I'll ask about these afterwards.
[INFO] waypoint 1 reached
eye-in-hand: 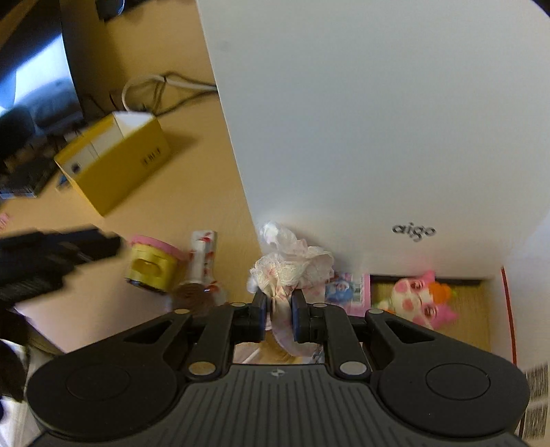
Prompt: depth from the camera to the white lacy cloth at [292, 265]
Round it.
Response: 12 centimetres

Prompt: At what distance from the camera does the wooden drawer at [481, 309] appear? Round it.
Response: 15 centimetres

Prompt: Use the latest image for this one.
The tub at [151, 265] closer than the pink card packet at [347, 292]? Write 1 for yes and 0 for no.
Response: 0

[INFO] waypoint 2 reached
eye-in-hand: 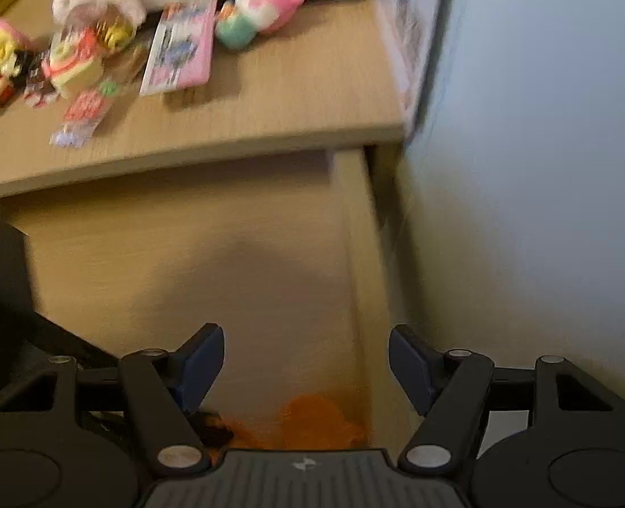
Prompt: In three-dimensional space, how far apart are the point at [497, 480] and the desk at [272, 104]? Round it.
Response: 24 centimetres

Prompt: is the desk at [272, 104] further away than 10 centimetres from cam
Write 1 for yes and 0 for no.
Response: 1

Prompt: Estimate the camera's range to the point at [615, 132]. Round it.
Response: 8 centimetres

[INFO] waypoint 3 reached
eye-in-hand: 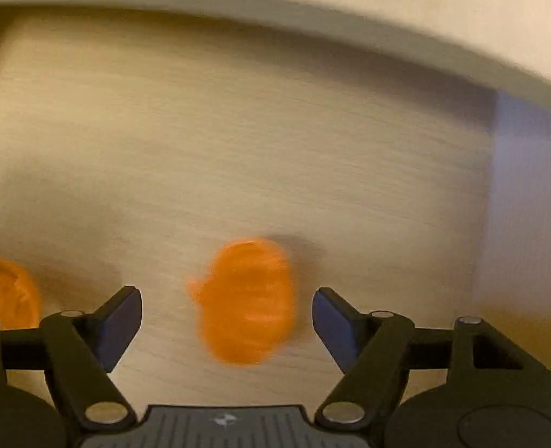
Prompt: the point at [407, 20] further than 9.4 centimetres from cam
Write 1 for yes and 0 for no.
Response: 1

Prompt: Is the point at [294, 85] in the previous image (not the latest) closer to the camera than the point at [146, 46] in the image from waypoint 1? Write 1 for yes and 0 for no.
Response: 1

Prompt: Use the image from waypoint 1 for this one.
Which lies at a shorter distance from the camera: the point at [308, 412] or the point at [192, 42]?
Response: the point at [308, 412]

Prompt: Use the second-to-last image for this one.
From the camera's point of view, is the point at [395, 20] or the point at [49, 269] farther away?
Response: the point at [49, 269]

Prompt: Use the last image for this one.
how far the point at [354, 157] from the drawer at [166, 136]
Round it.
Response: 11 centimetres

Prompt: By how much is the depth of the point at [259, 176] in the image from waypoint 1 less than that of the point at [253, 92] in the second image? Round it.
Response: 15 centimetres

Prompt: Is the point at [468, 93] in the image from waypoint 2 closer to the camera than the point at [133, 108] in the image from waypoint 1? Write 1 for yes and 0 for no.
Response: 1

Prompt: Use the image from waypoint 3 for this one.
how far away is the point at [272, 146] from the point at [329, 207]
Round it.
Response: 5 centimetres

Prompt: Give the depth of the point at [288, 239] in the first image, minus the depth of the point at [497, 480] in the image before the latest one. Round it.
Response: 8 centimetres

